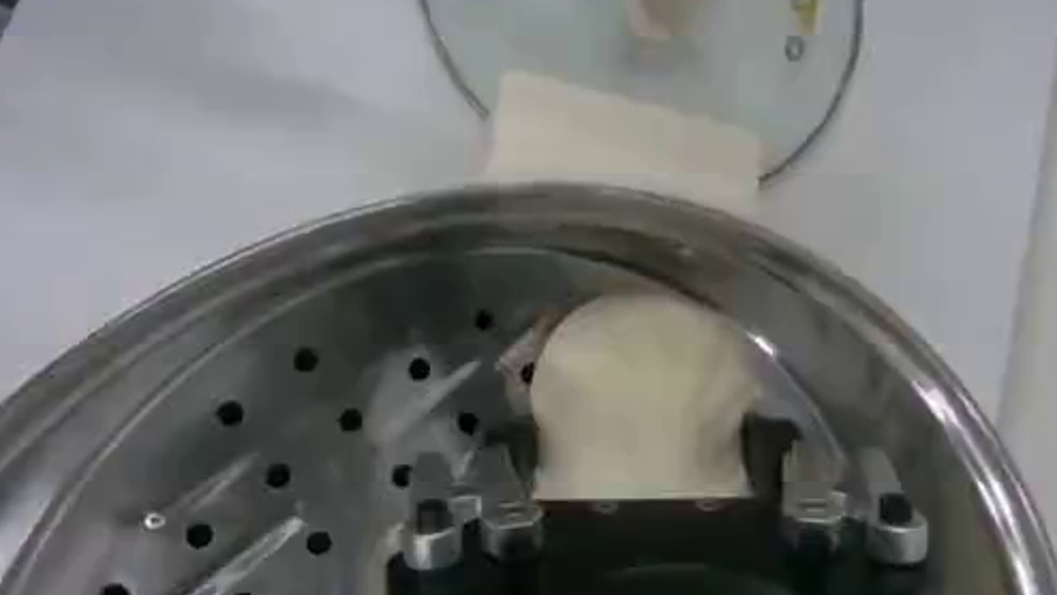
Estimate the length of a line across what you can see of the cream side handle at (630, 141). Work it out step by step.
Actual size: about 7.3 cm
Endpoints: (492, 125), (760, 157)
Size in pixels = sqrt((760 - 492)^2 + (157 - 125)^2) = 270 px
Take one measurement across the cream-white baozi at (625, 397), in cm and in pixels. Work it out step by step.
Actual size: about 6.5 cm
Endpoints: (529, 397), (758, 397)
Size in pixels = 758 - 529 = 229 px
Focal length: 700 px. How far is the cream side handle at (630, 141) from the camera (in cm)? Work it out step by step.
Depth = focal length * actual size / size in pixels = 700 * 7.3 / 270 = 18.9 cm
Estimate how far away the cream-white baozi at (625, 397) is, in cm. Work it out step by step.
Depth = focal length * actual size / size in pixels = 700 * 6.5 / 229 = 19.9 cm
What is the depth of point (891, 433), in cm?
19.5
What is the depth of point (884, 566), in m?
0.123
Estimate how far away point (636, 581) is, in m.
0.113
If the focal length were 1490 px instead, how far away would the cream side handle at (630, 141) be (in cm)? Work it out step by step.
Depth = focal length * actual size / size in pixels = 1490 * 7.3 / 270 = 40.3 cm
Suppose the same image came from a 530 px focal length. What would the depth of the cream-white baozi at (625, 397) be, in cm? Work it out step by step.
Depth = focal length * actual size / size in pixels = 530 * 6.5 / 229 = 15.0 cm
